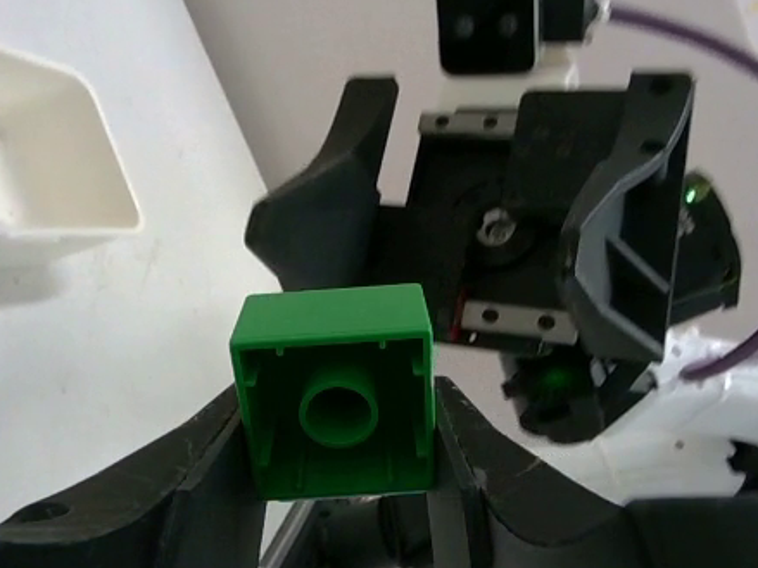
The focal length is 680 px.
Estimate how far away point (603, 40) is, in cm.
73.4
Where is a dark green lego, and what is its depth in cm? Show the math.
Pixel: (330, 363)
Opposite edges: (328, 291), (341, 495)
Size in the image = sqrt((341 - 328)^2 + (495 - 291)^2) = 204 px
True size ≈ 3.6 cm
Distance = focal length * true size / size in the image = 680 * 3.6 / 204 = 12.0 cm
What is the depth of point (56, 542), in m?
0.050
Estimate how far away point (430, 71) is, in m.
0.759
